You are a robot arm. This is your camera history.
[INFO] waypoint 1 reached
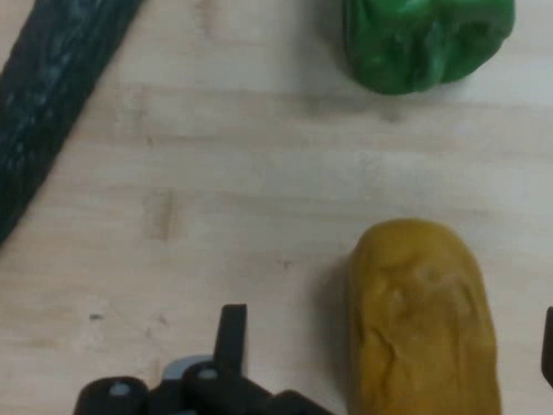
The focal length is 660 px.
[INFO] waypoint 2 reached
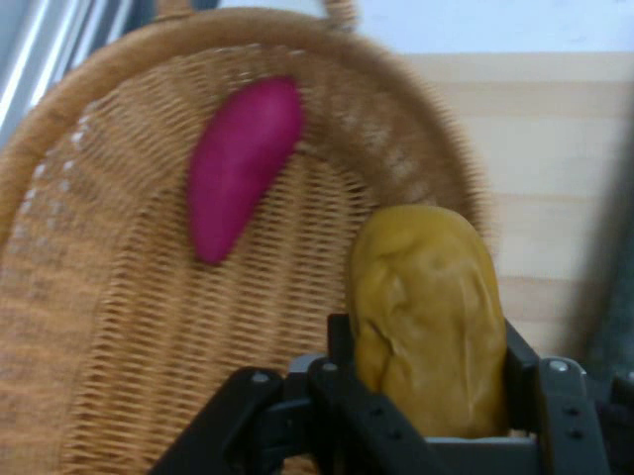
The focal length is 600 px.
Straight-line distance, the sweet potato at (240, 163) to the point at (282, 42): 0.071 metres.
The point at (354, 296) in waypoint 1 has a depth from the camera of 0.227 metres.
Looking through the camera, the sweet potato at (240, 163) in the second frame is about 0.332 metres away.
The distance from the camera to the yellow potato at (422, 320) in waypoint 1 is 0.213 metres.
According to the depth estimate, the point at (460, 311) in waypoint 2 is 0.148 metres from the camera.
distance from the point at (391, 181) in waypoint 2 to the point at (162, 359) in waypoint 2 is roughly 0.164 metres
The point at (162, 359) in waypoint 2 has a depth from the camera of 0.344 metres.
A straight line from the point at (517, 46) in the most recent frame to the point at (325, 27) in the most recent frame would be 0.121 metres long.
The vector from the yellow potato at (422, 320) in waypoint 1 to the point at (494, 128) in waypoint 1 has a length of 0.108 metres.
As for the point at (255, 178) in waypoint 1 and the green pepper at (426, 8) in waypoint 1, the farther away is the point at (255, 178) in waypoint 1.
